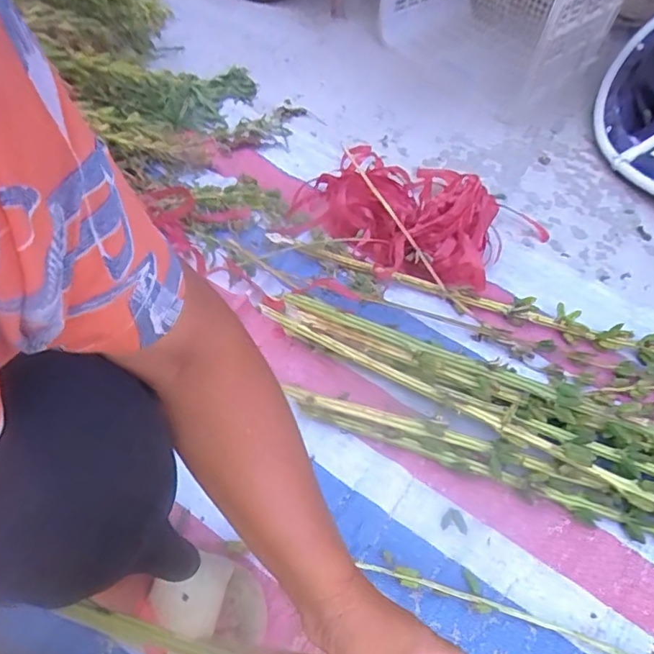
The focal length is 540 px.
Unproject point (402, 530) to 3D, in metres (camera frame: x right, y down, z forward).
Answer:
(0.091, 0.245, 0.642)

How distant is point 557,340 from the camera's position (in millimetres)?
811

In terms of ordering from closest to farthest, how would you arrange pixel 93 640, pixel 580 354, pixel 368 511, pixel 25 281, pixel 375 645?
pixel 25 281 < pixel 375 645 < pixel 93 640 < pixel 368 511 < pixel 580 354

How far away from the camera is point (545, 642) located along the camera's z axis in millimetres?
579

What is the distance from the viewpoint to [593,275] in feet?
3.10

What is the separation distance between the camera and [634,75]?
4.254 ft

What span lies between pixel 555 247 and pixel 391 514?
1.904 feet

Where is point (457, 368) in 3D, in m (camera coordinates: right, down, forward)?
(0.171, 0.055, 0.708)

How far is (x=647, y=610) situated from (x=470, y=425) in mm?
287

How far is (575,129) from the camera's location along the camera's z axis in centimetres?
121.9

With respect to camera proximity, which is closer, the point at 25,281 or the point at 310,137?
the point at 25,281

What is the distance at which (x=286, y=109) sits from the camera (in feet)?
3.60

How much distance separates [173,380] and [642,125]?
121.0 centimetres

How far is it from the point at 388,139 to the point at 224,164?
319mm

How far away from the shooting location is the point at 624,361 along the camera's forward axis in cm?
78.9

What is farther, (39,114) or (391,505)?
(391,505)

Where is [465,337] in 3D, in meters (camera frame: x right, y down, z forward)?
(0.209, 0.017, 0.818)

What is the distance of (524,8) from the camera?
1279 millimetres

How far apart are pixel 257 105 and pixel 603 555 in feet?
3.16

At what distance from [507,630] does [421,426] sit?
0.24m

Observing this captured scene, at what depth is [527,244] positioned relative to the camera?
0.95 meters

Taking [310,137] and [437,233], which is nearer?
[437,233]

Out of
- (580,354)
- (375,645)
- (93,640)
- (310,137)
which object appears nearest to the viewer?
(375,645)
